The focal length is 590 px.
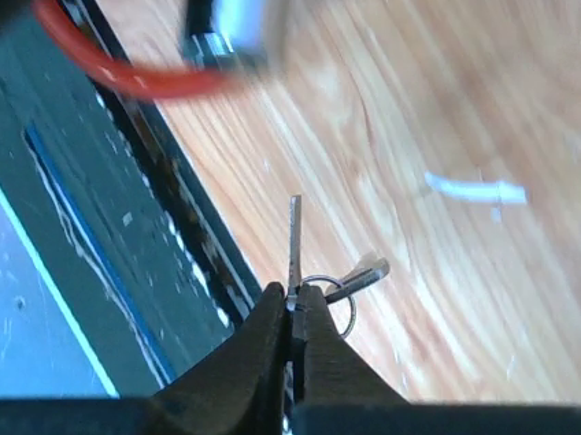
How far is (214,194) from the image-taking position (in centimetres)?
26.3

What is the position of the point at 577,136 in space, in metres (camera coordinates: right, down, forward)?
(0.084, -0.024, 0.168)

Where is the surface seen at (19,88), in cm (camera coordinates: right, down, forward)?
(-14.4, -6.9, 32.1)

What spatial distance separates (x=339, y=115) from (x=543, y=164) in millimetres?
73

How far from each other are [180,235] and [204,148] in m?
0.053

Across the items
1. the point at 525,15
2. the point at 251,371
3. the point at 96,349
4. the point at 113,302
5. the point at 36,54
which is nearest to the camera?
the point at 251,371

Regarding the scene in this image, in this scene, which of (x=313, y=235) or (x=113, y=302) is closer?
(x=313, y=235)

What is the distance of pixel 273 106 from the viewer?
0.754ft

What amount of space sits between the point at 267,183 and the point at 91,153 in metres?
0.113

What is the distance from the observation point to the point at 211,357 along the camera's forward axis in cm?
9.7

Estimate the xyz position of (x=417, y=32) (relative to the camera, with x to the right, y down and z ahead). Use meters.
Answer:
(0.041, -0.060, 0.188)

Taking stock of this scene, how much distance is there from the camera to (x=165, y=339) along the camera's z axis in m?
0.317

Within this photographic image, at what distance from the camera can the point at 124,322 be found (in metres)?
0.331

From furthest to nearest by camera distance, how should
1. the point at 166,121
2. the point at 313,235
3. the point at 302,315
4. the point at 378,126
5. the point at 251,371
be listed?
the point at 166,121 > the point at 313,235 > the point at 378,126 > the point at 302,315 > the point at 251,371

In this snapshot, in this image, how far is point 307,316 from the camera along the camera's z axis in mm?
116

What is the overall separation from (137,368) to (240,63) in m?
0.246

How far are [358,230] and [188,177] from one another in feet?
0.318

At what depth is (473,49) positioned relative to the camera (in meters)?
0.179

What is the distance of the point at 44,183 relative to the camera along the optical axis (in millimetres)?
334

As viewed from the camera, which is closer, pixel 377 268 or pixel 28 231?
pixel 377 268

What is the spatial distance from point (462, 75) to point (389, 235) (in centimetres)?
6.4

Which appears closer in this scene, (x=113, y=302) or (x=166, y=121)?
(x=166, y=121)

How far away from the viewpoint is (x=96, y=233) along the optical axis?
0.324 meters
